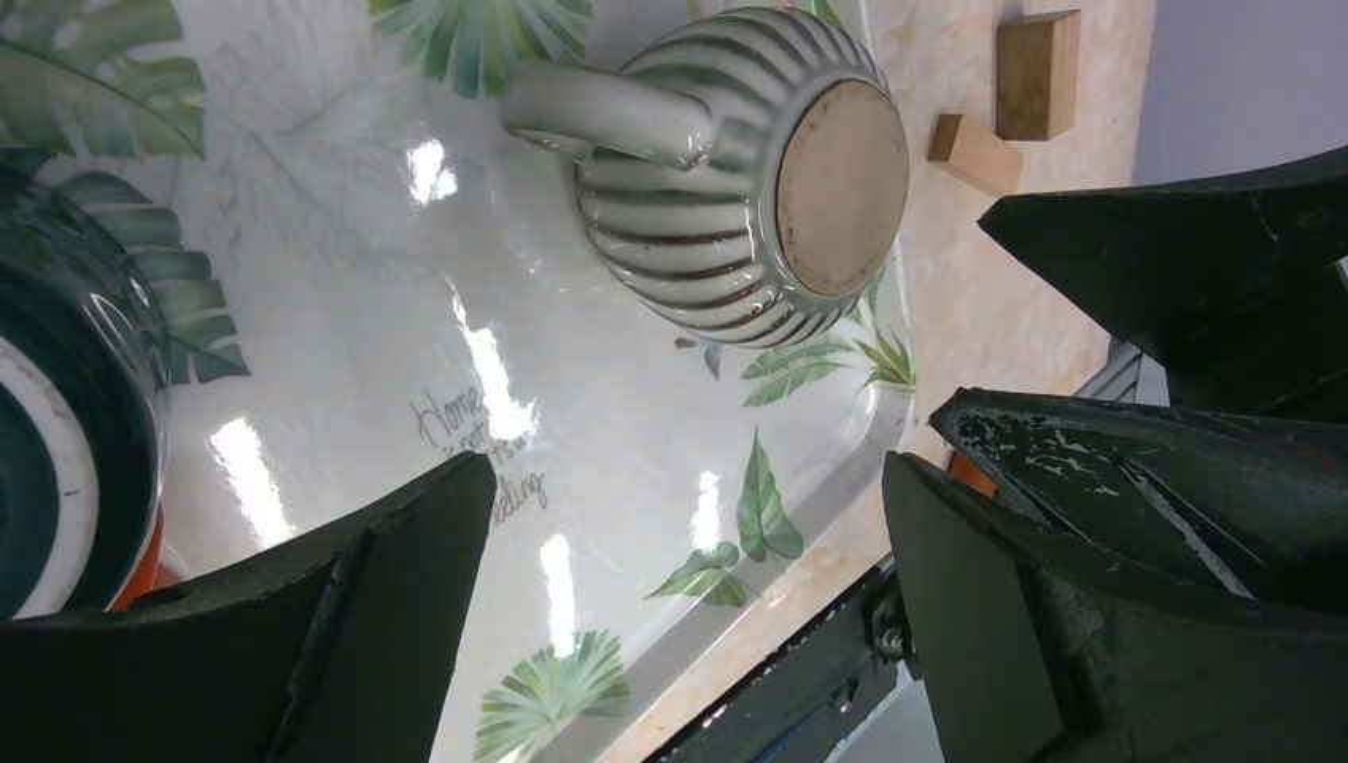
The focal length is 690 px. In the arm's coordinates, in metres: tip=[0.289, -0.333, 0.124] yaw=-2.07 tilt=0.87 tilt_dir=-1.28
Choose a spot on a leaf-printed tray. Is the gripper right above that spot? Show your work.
Leaf-printed tray: pixel (409, 326)
Going straight down, the gripper lands at: (489, 371)
Offset right in the picture ≈ -0.023 m
Offset up in the picture ≈ 0.018 m
Picture right, in the arm's axes = (cos(yaw), sin(yaw)) = (cos(-2.07), sin(-2.07)) = (-0.479, -0.878)
Picture up, in the arm's axes = (-sin(yaw), cos(yaw)) = (0.878, -0.479)
Move = offset right × picture right + offset up × picture up = -0.023 × (-0.479, -0.878) + 0.018 × (0.878, -0.479) = (0.027, 0.012) m
New position = tip + move = (0.289, -0.333) + (0.027, 0.012) = (0.316, -0.321) m
Distance to move = √(0.027² + 0.012²) = 0.030 m
Lined up (within 0.02 m)? 0.030 ≥ 0.02, so no
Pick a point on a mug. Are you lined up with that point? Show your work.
Mug: pixel (732, 143)
Going straight down, the gripper lands at: (489, 371)
Offset right in the picture ≈ 0.039 m
Offset up in the picture ≈ 0.069 m
Picture right, in the arm's axes = (cos(yaw), sin(yaw)) = (cos(-2.07), sin(-2.07)) = (-0.479, -0.878)
Picture up, in the arm's axes = (-sin(yaw), cos(yaw)) = (0.878, -0.479)
Move = offset right × picture right + offset up × picture up = 0.039 × (-0.479, -0.878) + 0.069 × (0.878, -0.479) = (0.042, -0.067) m
New position = tip + move = (0.289, -0.333) + (0.042, -0.067) = (0.331, -0.400) m
Distance to move = √(0.042² + (-0.067)²) = 0.079 m
Lined up (within 0.02 m)? 0.079 ≥ 0.02, so no
